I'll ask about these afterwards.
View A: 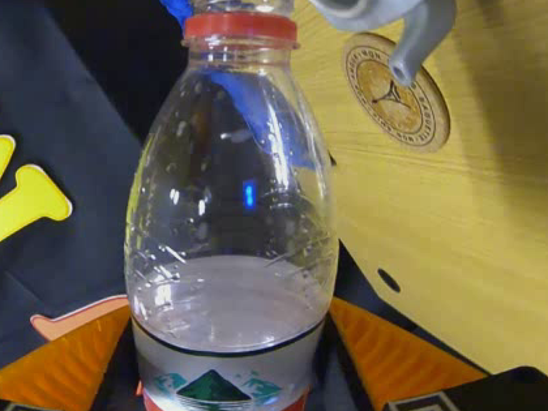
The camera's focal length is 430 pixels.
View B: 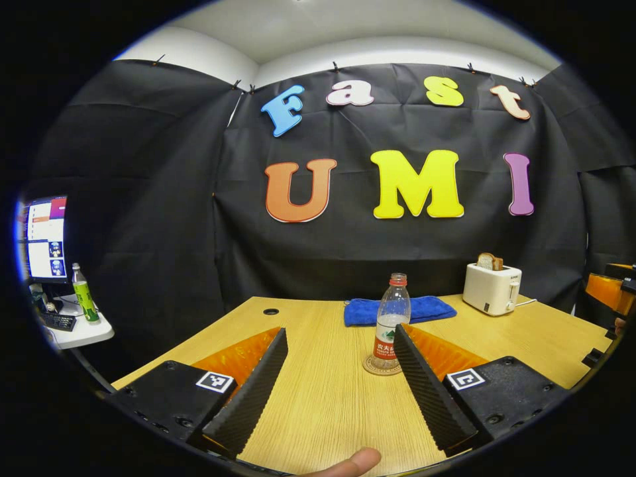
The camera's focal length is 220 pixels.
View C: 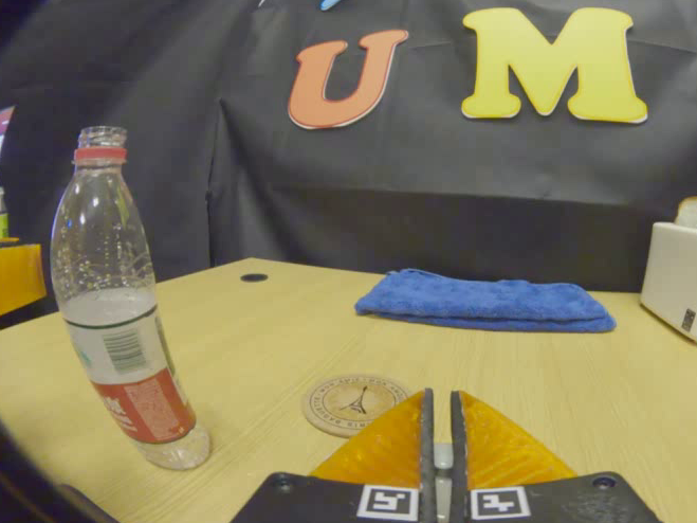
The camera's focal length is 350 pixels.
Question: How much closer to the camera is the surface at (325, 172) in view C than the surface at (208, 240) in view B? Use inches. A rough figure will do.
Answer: 5

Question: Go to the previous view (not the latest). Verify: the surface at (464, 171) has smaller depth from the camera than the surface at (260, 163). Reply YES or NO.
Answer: YES

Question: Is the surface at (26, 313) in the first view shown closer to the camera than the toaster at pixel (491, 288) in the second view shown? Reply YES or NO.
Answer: NO

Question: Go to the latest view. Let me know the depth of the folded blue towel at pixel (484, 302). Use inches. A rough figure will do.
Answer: 17

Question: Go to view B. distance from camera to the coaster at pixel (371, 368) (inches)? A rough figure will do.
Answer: 12

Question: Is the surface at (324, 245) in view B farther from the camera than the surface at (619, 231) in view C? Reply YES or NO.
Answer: YES

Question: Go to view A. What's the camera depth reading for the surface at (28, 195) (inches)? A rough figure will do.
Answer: 22

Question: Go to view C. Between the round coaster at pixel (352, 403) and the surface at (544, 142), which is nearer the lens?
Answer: round coaster at pixel (352, 403)

